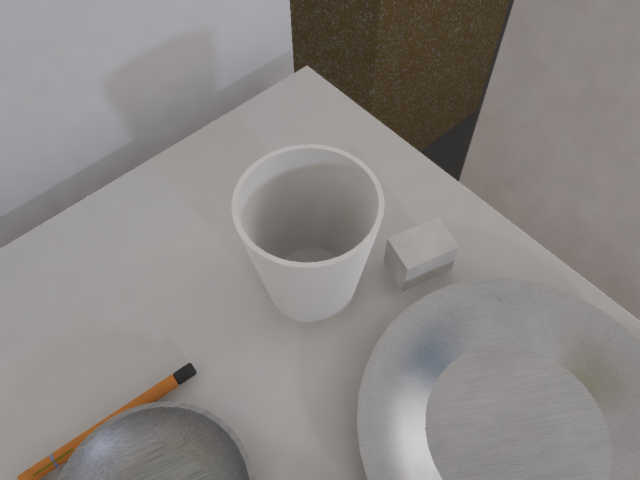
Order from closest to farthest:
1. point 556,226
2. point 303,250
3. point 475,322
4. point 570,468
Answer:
1. point 570,468
2. point 475,322
3. point 303,250
4. point 556,226

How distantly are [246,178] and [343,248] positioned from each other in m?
0.093

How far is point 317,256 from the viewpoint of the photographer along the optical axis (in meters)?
0.390

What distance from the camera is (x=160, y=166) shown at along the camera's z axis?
1.442 feet

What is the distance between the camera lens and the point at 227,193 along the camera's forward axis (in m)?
0.425

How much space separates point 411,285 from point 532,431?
0.367ft

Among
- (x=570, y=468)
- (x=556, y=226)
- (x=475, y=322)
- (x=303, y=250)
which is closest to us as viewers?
(x=570, y=468)

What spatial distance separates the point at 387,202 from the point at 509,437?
0.583 ft

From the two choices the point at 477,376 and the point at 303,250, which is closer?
the point at 477,376

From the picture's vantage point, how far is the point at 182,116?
48.6 centimetres

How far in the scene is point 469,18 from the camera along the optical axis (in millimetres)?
1358

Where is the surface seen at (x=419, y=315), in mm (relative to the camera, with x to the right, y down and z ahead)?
(61, 46, 351)

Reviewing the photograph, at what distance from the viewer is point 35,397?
1.125ft

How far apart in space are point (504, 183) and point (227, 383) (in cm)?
69.7

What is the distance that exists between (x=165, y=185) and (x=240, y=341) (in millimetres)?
141

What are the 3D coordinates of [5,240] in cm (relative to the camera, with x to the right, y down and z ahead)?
(-24.3, 0.0, 44.3)

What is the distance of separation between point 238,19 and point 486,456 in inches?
14.33

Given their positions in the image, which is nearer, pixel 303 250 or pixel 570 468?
pixel 570 468

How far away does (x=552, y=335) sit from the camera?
1.152 feet

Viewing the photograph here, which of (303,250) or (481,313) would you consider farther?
(303,250)

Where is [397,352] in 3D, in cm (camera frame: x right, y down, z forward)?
(4.6, 6.7, 34.0)

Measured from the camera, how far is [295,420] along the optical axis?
334 millimetres

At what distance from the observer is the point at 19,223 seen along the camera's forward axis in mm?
442
